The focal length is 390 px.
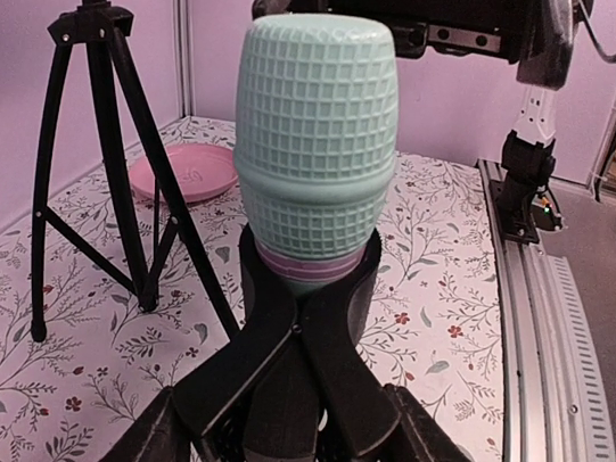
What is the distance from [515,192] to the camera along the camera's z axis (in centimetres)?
58.6

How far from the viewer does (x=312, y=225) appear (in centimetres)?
9.7

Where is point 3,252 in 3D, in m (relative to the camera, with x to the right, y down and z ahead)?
(-0.435, 0.037, 0.439)

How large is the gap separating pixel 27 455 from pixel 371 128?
0.367 metres

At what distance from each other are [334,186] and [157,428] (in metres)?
0.068

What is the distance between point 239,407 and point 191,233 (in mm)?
226

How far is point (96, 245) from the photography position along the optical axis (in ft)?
1.564

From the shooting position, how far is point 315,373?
0.088 meters

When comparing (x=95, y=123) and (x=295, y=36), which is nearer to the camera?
(x=295, y=36)

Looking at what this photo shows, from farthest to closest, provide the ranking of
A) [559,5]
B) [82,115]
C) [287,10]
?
1. [82,115]
2. [287,10]
3. [559,5]

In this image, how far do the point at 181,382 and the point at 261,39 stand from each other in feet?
0.261

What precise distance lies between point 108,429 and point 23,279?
0.257 metres

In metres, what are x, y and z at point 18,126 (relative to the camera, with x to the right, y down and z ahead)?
(-0.460, -0.162, 0.483)

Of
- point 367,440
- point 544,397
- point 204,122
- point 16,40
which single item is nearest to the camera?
point 367,440

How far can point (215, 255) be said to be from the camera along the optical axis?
0.484 meters

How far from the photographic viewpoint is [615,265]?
0.513 metres

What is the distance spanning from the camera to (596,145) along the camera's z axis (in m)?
0.687

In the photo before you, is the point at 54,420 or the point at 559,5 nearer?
the point at 559,5

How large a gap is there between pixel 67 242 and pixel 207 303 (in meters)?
0.241

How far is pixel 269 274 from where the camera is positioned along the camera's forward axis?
0.113m

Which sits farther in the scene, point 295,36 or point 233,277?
point 233,277

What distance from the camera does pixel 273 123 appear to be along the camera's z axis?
84mm

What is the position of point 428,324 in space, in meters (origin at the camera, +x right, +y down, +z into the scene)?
(0.135, 0.105, 0.411)
